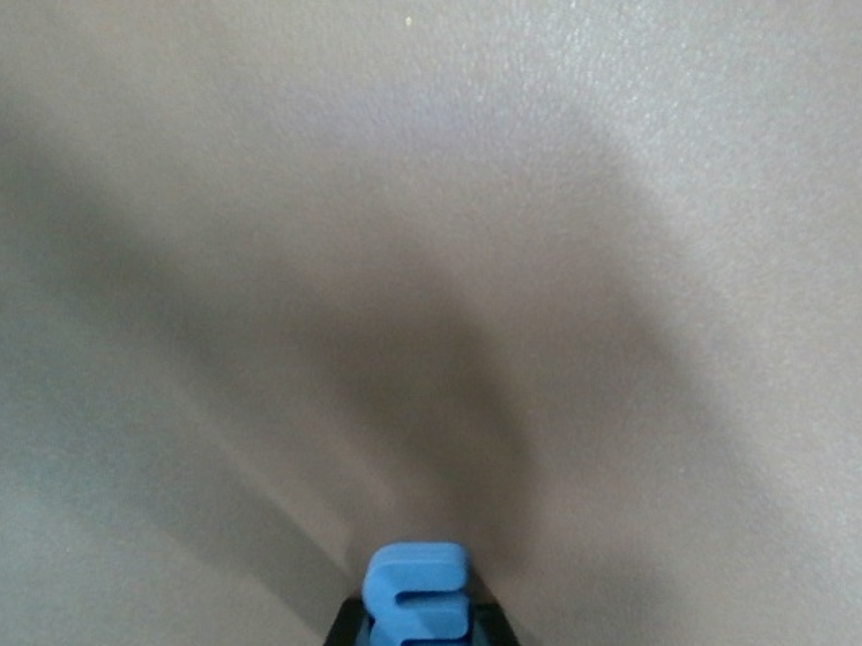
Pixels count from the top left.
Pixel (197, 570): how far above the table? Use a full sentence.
Pixel (197, 570) is 0 mm above the table.
